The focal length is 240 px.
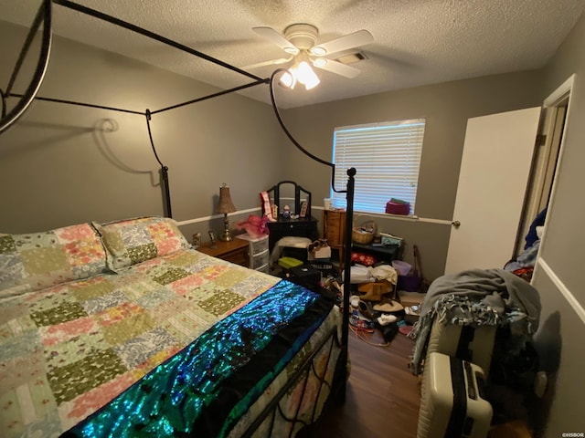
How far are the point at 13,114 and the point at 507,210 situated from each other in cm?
309

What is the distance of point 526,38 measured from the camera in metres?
1.71

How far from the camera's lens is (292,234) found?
11.2ft

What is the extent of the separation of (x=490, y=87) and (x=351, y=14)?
1846 mm

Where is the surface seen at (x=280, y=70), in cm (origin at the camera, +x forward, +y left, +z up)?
(113, 6, 69)

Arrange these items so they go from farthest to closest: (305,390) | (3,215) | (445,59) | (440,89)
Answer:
1. (440,89)
2. (445,59)
3. (3,215)
4. (305,390)

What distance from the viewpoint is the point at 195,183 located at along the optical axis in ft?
9.02

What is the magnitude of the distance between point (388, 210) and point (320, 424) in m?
2.39

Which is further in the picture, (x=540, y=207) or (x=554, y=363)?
(x=540, y=207)

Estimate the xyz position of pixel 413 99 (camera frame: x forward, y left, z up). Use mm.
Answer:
(2791, -1400, 1379)

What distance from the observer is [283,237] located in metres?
3.38

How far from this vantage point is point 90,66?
191cm

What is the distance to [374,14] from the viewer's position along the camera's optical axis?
1.47 metres

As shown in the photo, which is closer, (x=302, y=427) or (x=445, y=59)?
(x=302, y=427)

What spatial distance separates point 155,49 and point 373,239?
2.98 meters

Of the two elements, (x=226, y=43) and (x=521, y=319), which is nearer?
(x=521, y=319)

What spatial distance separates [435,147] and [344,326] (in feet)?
7.84

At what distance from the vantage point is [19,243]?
4.93 ft

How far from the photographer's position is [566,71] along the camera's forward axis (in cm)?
167

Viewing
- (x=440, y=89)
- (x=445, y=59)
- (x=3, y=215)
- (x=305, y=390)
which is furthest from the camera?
(x=440, y=89)

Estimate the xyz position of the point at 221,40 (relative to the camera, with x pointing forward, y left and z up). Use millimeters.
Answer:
(1802, 529, 1333)

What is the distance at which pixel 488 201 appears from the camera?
2332 millimetres

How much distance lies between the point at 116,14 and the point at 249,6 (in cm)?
87
